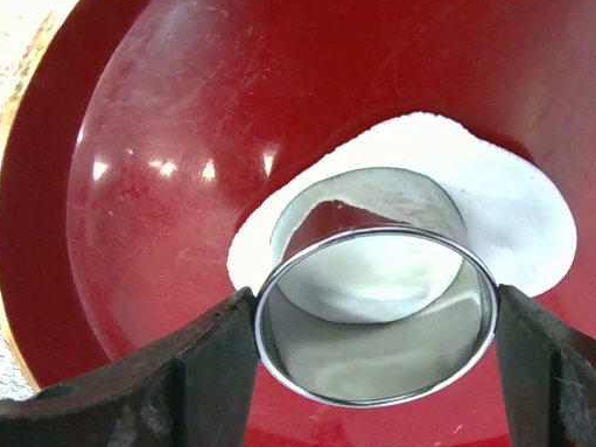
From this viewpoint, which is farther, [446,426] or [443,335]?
[446,426]

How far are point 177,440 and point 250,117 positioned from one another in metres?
0.086

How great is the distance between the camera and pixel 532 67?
0.433 feet

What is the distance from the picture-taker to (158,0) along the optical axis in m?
0.127

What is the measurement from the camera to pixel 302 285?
155 mm

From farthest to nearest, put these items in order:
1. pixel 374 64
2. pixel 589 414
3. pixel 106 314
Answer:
pixel 106 314 > pixel 374 64 > pixel 589 414

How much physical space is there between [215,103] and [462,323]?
9.2 centimetres

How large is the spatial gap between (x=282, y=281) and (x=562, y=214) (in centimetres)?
8.9

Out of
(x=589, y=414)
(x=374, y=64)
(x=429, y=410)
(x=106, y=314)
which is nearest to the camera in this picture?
(x=589, y=414)

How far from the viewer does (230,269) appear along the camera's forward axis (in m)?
0.170

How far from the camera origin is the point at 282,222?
0.499ft

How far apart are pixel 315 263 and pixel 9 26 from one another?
0.097m

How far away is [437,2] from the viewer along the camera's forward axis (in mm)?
124

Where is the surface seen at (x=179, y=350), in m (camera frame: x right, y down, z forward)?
(-0.022, 0.024, 0.098)

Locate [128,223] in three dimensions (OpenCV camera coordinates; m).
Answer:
(-0.051, 0.000, 0.165)

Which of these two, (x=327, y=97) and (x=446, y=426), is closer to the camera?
(x=327, y=97)

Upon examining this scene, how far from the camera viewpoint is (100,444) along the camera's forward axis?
67mm

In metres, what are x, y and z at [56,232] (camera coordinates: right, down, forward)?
(-0.070, 0.003, 0.160)

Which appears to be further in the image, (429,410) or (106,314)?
(429,410)

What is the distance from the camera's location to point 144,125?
0.146 meters

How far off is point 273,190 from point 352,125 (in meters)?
0.032

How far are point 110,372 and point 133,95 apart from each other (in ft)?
0.256

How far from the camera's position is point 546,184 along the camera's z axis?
0.468 ft
